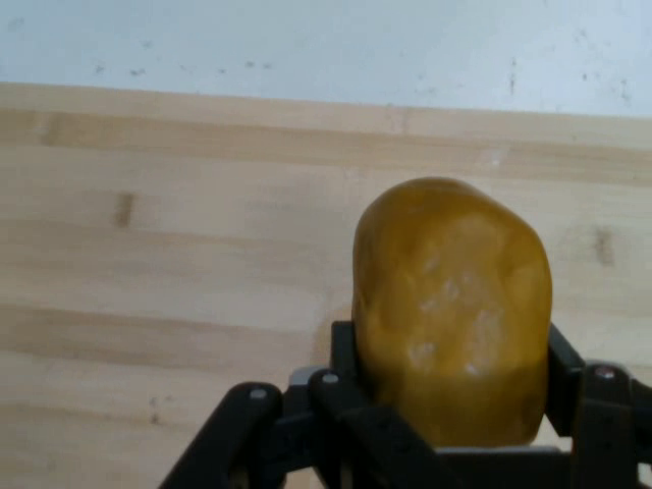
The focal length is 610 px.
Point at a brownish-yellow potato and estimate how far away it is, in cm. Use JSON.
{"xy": [453, 282], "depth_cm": 14.9}
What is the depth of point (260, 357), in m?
0.299
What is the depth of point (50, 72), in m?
0.401
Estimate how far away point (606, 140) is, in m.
0.336
